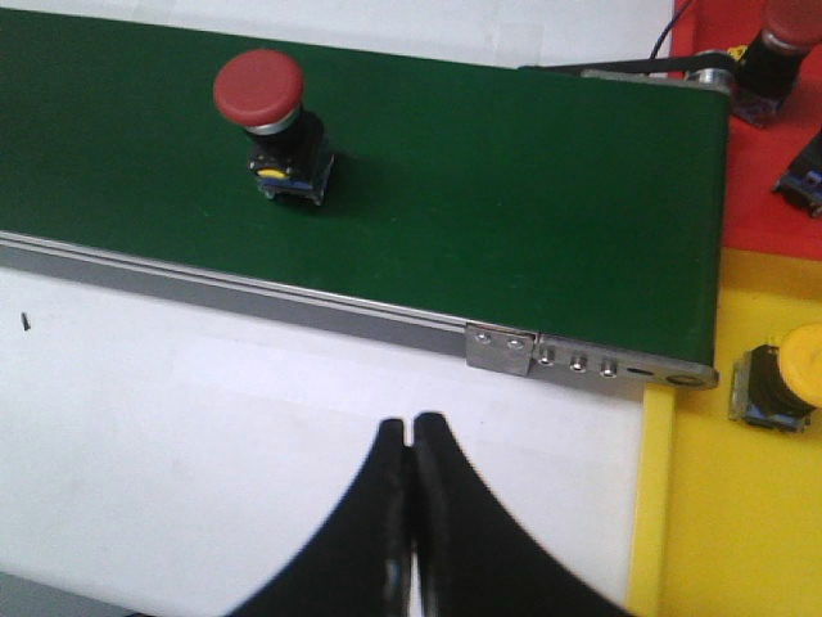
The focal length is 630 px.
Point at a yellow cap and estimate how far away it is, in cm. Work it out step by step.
Location: (800, 350)
Edges: (800, 328), (800, 397)
Apparent size = 397 − 328 = 69 px
True size ≈ 3.0 cm
Depth = focal length × true size / apparent size = 630 × 3.0 / 69 = 27.4 cm
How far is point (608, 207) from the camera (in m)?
0.31
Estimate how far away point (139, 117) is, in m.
0.36
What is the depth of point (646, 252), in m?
0.30
